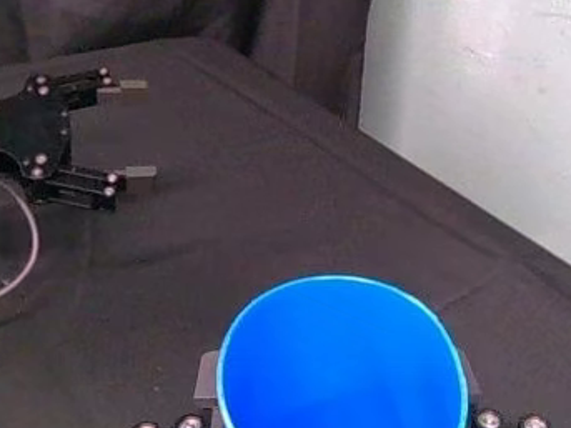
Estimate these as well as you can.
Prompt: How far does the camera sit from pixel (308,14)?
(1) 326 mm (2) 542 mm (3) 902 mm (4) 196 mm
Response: (3) 902 mm

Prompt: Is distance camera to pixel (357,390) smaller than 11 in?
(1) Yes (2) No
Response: (1) Yes

